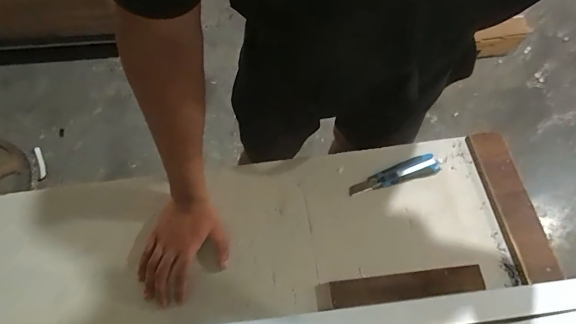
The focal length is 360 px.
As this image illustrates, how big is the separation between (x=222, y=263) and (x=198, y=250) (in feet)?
0.154

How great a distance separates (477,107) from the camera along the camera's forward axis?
5.807 ft

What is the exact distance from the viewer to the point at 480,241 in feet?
2.104

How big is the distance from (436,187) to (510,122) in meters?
1.321

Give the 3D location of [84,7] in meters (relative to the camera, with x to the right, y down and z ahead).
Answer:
(-0.831, -0.631, 1.463)

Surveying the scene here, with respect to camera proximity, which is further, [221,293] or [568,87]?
[568,87]

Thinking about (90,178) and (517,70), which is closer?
(90,178)

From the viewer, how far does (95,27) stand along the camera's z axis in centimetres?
151.9

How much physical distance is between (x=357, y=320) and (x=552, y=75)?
6.023ft

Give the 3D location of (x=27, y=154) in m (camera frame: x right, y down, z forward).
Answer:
(-1.086, -0.031, 1.496)

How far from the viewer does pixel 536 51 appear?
6.027 ft

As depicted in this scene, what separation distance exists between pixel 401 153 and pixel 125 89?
4.321 feet

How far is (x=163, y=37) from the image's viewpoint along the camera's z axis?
1.368 ft

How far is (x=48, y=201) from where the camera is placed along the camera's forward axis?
24.91 inches

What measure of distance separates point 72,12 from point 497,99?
6.393ft

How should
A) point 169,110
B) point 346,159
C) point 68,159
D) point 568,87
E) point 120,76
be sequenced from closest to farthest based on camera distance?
point 169,110 < point 346,159 < point 68,159 < point 120,76 < point 568,87

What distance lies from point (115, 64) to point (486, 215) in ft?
5.161

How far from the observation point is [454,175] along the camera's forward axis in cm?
70.0

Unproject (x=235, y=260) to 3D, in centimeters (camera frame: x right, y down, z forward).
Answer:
(-9.0, 16.9, 61.7)

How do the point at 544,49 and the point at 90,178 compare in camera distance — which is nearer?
the point at 90,178

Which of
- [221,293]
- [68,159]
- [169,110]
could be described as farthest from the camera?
[68,159]

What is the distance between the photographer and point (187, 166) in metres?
0.544

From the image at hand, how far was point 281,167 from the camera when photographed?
2.256 feet
